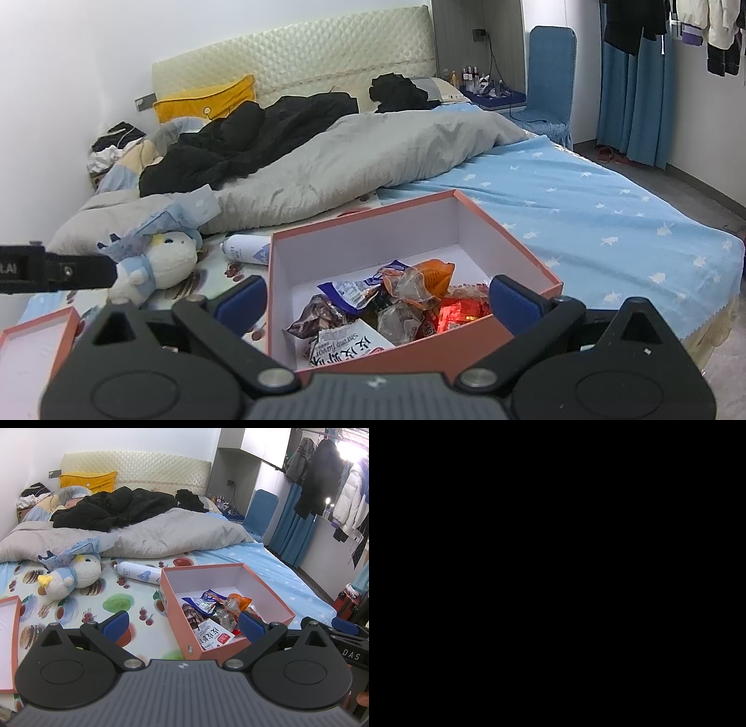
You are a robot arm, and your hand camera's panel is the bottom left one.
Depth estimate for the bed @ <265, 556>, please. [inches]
approximately 40.4 in
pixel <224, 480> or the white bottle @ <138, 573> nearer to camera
the white bottle @ <138, 573>
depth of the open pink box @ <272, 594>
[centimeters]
approximately 53.0 cm
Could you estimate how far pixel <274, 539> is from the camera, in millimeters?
approximately 2450 mm
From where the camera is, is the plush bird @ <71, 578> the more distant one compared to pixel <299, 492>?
no
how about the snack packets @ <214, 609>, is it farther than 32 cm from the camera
yes
